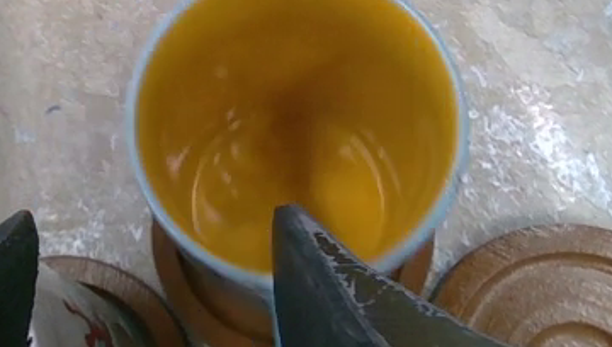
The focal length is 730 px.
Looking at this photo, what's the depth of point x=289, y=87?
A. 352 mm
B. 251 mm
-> B. 251 mm
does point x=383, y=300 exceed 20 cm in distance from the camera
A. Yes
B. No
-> B. No
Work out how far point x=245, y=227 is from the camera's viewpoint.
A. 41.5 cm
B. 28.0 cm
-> B. 28.0 cm
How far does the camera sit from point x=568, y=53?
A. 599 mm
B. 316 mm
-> B. 316 mm
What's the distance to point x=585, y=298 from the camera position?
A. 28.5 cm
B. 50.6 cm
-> A. 28.5 cm
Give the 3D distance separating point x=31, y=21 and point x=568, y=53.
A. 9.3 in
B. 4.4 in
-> A. 9.3 in
